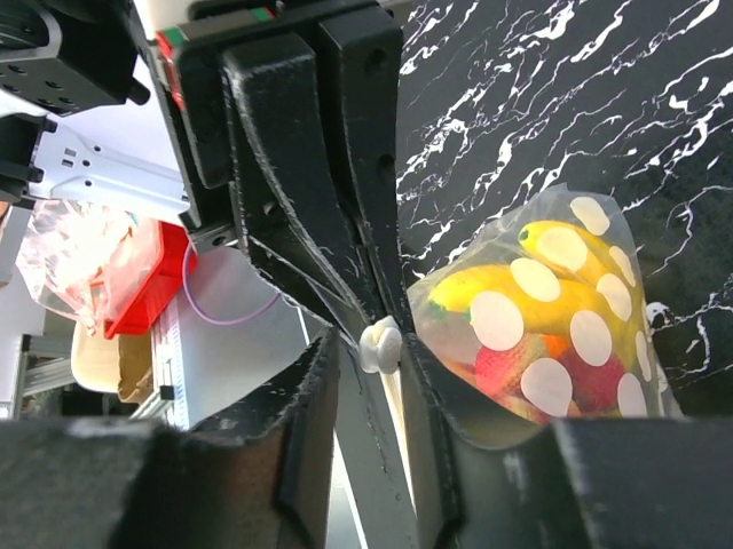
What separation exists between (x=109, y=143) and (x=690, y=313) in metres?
0.522

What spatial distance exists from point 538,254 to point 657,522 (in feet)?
0.769

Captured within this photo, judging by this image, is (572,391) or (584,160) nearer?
(572,391)

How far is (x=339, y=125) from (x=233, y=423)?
3.57 inches

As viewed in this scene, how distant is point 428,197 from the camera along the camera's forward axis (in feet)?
1.716

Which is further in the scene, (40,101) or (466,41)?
(466,41)

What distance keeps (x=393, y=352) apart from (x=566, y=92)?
15.33 inches

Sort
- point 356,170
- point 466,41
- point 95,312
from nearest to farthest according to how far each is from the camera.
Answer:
point 356,170 < point 466,41 < point 95,312

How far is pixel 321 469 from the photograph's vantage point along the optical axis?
0.101 metres

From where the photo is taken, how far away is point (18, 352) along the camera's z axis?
6.543 ft

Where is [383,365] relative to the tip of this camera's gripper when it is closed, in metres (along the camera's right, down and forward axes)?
(0.006, 0.011, 0.011)

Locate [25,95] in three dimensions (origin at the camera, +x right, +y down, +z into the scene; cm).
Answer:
(-16.0, -8.5, 20.5)

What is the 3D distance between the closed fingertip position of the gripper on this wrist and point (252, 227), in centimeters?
5.9

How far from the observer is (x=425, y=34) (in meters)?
0.590

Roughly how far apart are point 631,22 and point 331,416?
18.23 inches

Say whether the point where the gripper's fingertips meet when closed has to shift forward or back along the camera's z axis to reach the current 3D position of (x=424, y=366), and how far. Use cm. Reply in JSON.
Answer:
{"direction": "back", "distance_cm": 4.1}

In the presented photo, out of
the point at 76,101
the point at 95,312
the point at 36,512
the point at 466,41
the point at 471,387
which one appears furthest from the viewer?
the point at 95,312

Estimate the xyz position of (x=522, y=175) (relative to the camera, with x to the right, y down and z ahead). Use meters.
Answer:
(0.151, -0.104, 0.446)

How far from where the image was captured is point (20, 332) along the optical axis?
200.4cm

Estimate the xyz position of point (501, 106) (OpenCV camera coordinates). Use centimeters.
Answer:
(14.0, -18.6, 48.1)

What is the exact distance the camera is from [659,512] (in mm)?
30

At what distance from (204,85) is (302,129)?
2.7cm

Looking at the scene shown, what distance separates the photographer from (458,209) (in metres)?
0.490

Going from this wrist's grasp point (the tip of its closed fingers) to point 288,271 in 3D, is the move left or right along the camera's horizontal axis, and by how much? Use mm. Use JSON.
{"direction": "left", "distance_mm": 33}

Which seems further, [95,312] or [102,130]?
[95,312]

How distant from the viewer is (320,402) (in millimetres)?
96

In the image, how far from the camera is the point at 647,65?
15.19 inches
